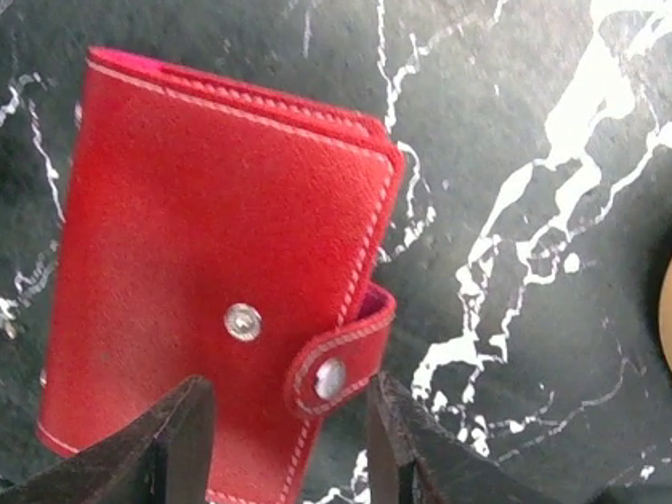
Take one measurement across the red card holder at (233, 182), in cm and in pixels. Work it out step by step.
Physical size ≈ 8.5 cm
Edge pixels: (60, 251), (387, 333)
Apparent size = √((387 − 60)² + (333 − 251)²) = 337 px
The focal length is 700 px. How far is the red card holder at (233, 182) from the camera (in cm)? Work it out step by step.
Distance from the camera = focal length × physical size / apparent size = 700 × 8.5 / 337 = 17.7 cm
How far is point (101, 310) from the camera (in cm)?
17.6
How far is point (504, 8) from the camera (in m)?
0.165
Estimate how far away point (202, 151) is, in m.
0.161
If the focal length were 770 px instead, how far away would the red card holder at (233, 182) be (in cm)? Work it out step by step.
Distance from the camera = focal length × physical size / apparent size = 770 × 8.5 / 337 = 19.4 cm
